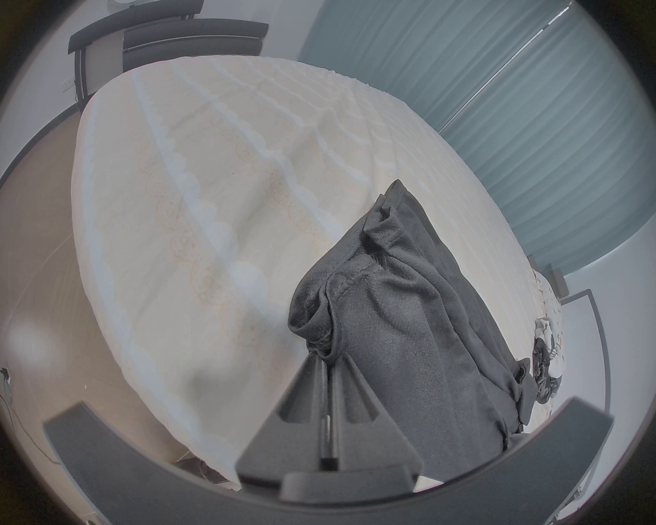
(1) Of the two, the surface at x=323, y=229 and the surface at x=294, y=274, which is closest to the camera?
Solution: The surface at x=294, y=274
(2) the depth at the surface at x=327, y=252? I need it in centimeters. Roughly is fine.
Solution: 13 centimetres
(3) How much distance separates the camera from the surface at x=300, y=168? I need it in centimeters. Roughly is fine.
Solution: 15 centimetres
